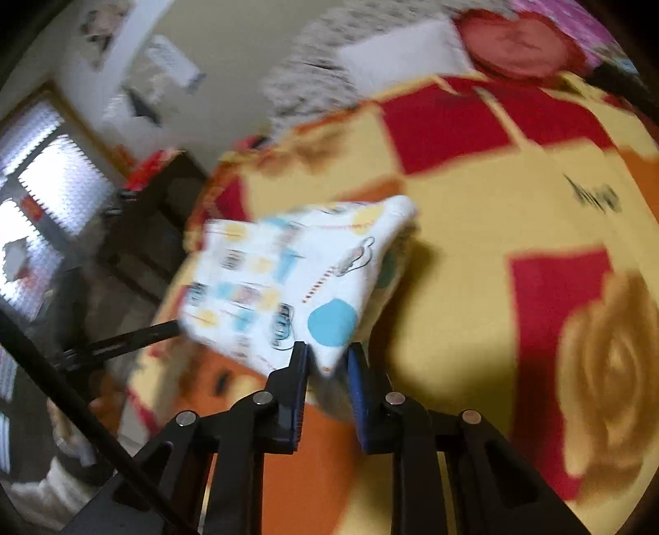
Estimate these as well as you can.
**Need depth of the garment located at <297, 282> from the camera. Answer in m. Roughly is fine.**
0.15 metres

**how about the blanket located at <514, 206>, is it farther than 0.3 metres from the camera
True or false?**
false

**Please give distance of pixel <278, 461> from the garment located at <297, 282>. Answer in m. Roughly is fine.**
0.13 metres

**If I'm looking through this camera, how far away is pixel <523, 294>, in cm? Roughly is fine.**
12 centimetres

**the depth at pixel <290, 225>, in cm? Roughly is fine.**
18 centimetres

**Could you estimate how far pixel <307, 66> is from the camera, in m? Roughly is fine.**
0.66 metres

